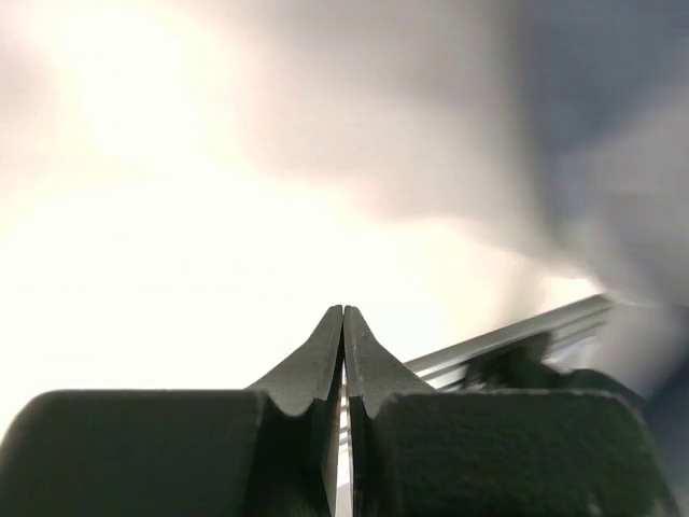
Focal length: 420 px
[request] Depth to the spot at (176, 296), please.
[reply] Approx. 10.2 in
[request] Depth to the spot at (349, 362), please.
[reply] Approx. 3.6 in
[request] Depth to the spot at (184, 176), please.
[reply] Approx. 9.0 in
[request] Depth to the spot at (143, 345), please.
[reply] Approx. 10.3 in
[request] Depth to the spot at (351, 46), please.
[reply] Approx. 9.9 in
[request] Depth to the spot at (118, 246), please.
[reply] Approx. 8.9 in
